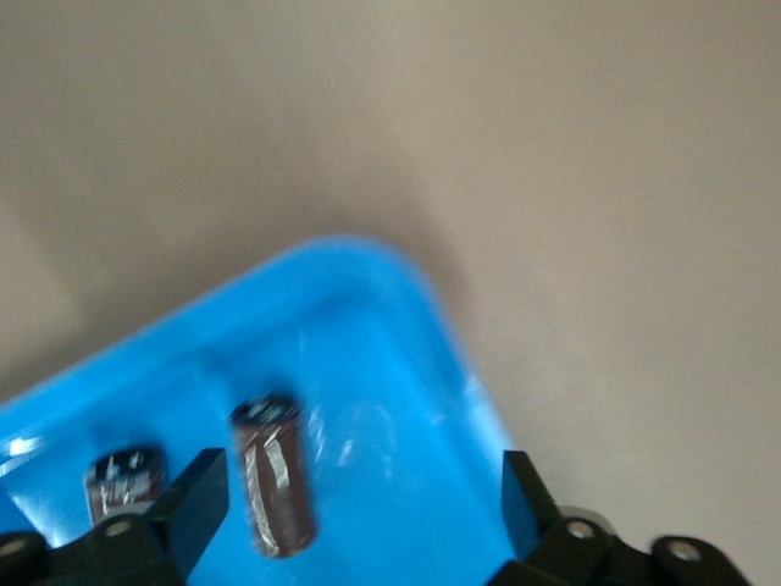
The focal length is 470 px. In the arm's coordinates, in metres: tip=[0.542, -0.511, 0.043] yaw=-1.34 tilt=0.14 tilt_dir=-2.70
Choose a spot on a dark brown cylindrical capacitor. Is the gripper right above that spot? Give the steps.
Dark brown cylindrical capacitor: at (266, 421)
Where the gripper would land: (367, 422)
Error right in the picture ≈ -0.037 m
Error up in the picture ≈ 0.012 m
Picture right, in the arm's axes = (cos(yaw), sin(yaw)) = (cos(-1.34), sin(-1.34)) = (0.229, -0.973)
Picture up, in the arm's axes = (-sin(yaw), cos(yaw)) = (0.973, 0.229)
Move = error right × picture right + error up × picture up = -0.037 × (0.229, -0.973) + 0.012 × (0.973, 0.229) = (0.003, 0.039) m
New position = tip + move = (0.542, -0.511) + (0.003, 0.039) = (0.545, -0.472) m
Length of the move = √(0.003² + 0.039²) = 0.039 m
Lined up (within 0.02 m)? 0.039 ≥ 0.02, so no
